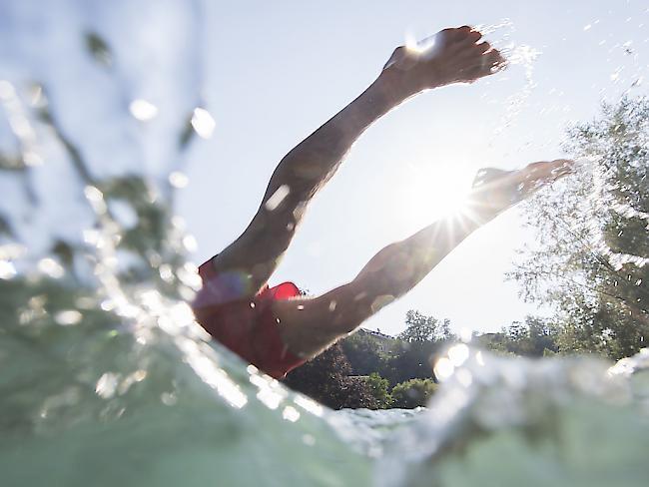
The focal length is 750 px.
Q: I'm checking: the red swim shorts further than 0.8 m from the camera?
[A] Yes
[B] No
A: [A] Yes
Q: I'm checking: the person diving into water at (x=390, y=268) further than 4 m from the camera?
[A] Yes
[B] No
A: [B] No
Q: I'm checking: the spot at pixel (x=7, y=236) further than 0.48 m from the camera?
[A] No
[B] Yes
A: [B] Yes
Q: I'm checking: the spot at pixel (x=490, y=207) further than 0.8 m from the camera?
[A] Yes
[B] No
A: [A] Yes
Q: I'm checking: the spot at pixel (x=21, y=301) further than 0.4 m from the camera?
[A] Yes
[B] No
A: [A] Yes
